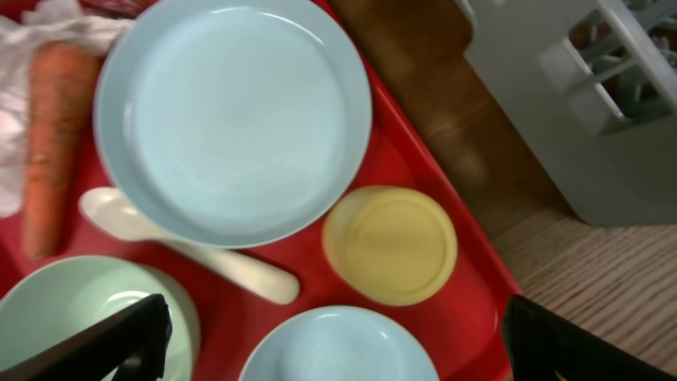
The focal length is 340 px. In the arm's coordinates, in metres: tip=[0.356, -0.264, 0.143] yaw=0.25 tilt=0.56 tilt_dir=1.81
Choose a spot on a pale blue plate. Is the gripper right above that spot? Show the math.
Pale blue plate: pixel (340, 343)
Where the gripper would land: (335, 275)
Offset right in the image ≈ 0.004 m
Offset up in the image ≈ -0.058 m
Image right, in the arm's axes = (cos(yaw), sin(yaw)) = (cos(0.25), sin(0.25)) = (0.969, 0.247)
Image up, in the arm's axes = (-sin(yaw), cos(yaw)) = (-0.247, 0.969)
Move = offset right × image right + offset up × image up = 0.004 × (0.969, 0.247) + (-0.058) × (-0.247, 0.969) = (0.018, -0.055) m
New position = tip + move = (0.356, -0.264) + (0.018, -0.055) = (0.374, -0.319) m
Length of the move = √(0.018² + (-0.055)²) = 0.058 m
Lined up (within 0.02 m)? 0.058 ≥ 0.02, so no
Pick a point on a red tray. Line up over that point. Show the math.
Red tray: pixel (452, 322)
Where the gripper would land: (335, 275)
Offset right in the image ≈ 0.084 m
Offset up in the image ≈ -0.043 m
Image right, in the arm's axes = (cos(yaw), sin(yaw)) = (cos(0.25), sin(0.25)) = (0.969, 0.247)
Image up, in the arm's axes = (-sin(yaw), cos(yaw)) = (-0.247, 0.969)
Move = offset right × image right + offset up × image up = 0.084 × (0.969, 0.247) + (-0.043) × (-0.247, 0.969) = (0.092, -0.021) m
New position = tip + move = (0.356, -0.264) + (0.092, -0.021) = (0.448, -0.285) m
Length of the move = √(0.092² + (-0.021)²) = 0.094 m
Lined up already (within 0.02 m)? 0.094 ≥ 0.02, so no
